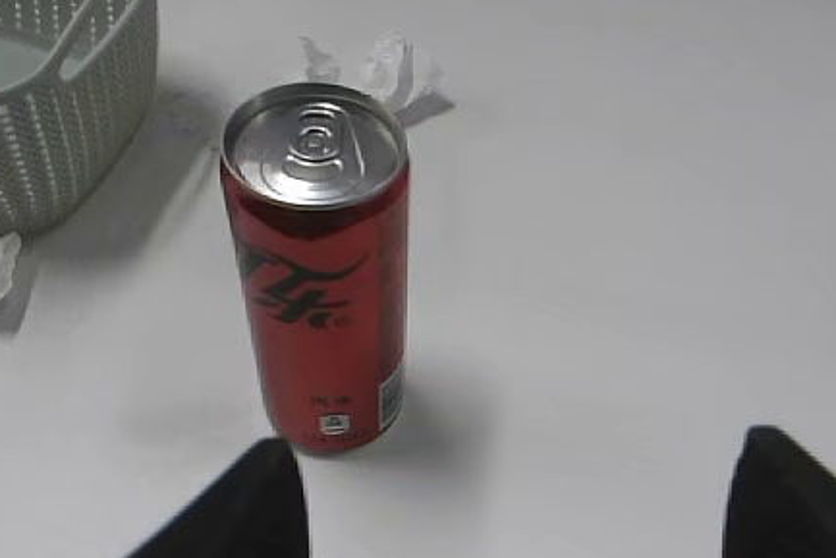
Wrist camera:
Along the gripper's pointing direction, would the cola at (317, 269) lie beyond a 10 inches advance? Answer in JSON.
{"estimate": false}

Would lining up on the cola at (317, 269) mean heading right? Answer in JSON.
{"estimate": false}

